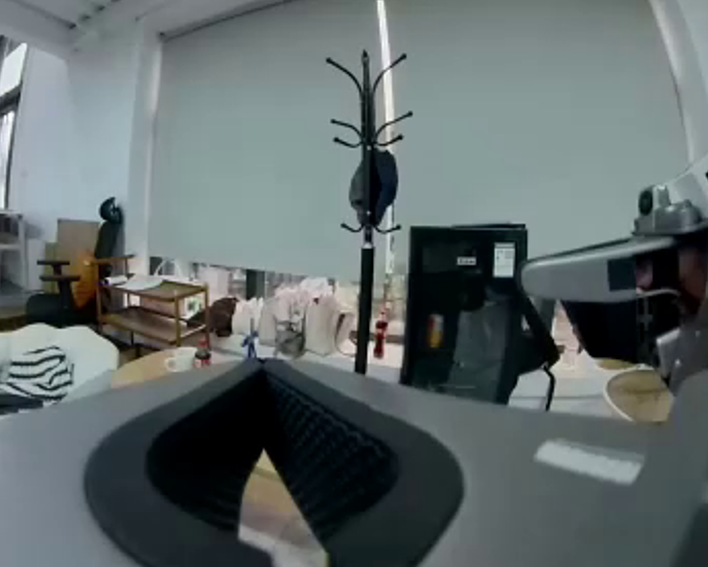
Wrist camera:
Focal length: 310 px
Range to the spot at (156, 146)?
1847 mm.
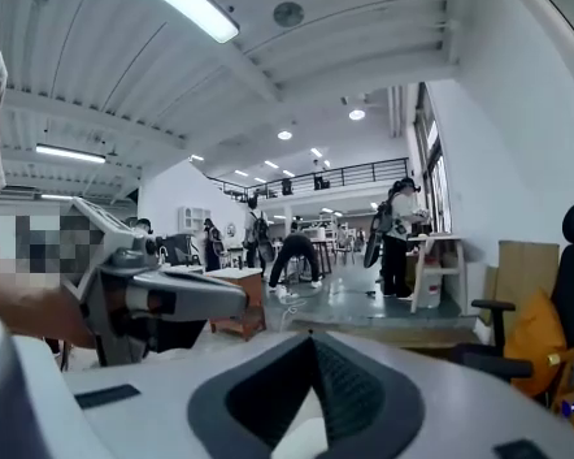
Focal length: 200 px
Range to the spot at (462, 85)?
1164 mm.
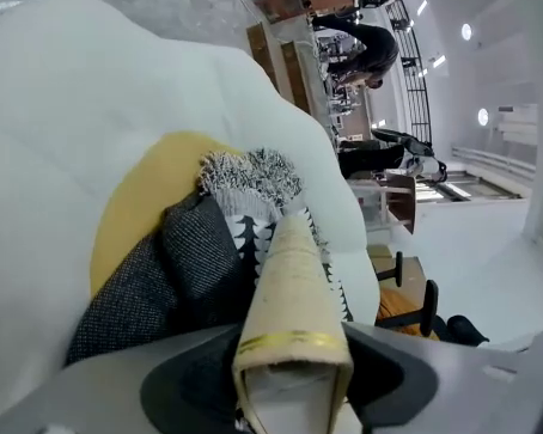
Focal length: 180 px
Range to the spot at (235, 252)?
176 mm.
